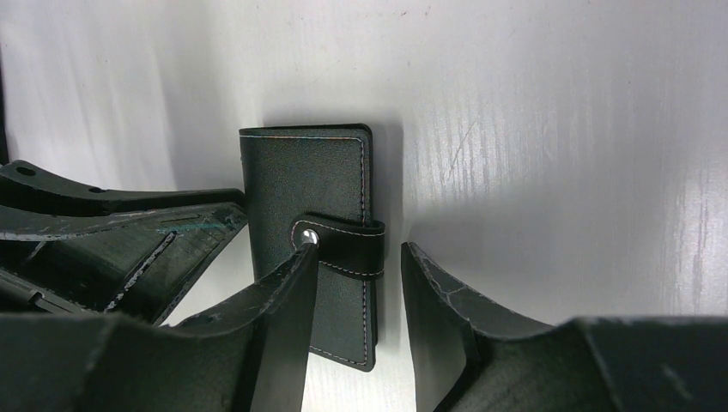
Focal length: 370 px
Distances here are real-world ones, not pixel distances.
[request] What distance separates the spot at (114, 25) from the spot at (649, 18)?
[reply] approx. 12.4 inches
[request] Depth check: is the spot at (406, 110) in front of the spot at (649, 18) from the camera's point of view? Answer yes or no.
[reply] no
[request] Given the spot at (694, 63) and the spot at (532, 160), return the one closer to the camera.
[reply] the spot at (694, 63)
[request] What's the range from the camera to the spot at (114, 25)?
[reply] approx. 10.4 inches
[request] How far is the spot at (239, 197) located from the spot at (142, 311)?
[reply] approx. 2.9 inches
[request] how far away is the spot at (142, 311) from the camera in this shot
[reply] approx. 7.3 inches
